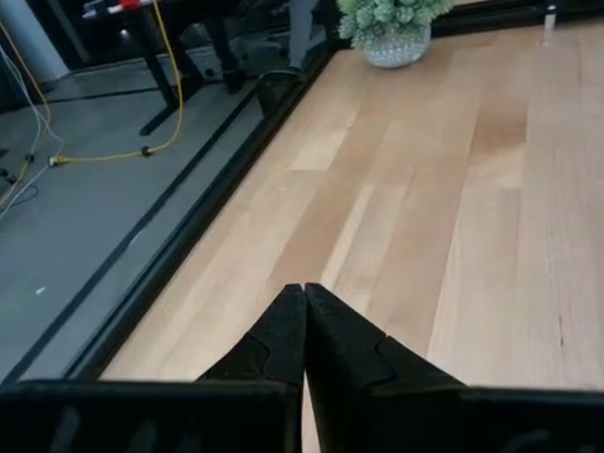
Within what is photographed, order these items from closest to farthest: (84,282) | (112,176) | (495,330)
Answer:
(495,330) → (84,282) → (112,176)

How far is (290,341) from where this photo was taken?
0.232ft

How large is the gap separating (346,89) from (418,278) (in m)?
0.364

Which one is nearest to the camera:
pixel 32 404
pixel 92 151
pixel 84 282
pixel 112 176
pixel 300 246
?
pixel 32 404

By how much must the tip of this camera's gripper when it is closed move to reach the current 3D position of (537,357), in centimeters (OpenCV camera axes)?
(14.5, 6.1, 15.3)

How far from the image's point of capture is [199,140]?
2.607 meters

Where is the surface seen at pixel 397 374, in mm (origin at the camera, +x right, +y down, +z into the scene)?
(14, 22, 62)

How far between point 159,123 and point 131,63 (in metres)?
1.973

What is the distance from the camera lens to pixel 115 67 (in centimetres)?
451.5

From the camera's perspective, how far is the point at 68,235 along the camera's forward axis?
2.180m

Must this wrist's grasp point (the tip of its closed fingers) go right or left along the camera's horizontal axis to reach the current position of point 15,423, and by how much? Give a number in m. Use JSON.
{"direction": "left", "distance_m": 0.025}

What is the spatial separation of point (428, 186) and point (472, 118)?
0.124 meters

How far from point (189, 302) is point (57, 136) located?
12.239 feet

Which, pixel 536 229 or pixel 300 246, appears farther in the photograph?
pixel 300 246

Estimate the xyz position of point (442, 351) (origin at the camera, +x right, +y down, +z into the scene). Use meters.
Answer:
(0.093, 0.084, 0.280)

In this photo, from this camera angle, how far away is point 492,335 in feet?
0.920

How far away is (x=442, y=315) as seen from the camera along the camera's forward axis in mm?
300

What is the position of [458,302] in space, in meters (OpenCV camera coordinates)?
(0.113, 0.055, 0.304)

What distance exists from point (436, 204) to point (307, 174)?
5.88 inches

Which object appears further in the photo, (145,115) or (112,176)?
(145,115)

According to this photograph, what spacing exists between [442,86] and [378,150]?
0.498 feet

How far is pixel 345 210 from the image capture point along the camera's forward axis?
1.337ft

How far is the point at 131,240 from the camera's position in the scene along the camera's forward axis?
6.523 ft

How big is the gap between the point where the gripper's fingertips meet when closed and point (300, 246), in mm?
276

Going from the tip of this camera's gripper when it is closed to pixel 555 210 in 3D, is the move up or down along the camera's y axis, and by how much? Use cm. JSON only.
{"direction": "up", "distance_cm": 3.3}

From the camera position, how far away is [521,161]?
399mm

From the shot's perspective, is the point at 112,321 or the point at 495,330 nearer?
the point at 495,330
